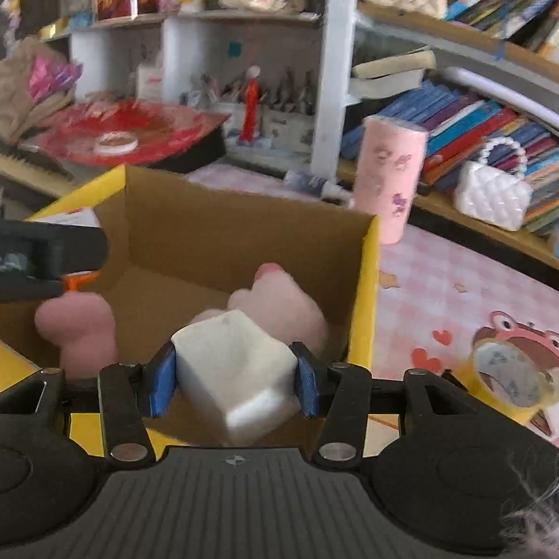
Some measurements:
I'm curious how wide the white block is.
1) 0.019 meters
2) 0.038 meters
2
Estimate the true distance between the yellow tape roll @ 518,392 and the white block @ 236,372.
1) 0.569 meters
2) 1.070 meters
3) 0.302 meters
3
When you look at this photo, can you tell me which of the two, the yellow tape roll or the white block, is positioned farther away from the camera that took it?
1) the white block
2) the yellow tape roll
2
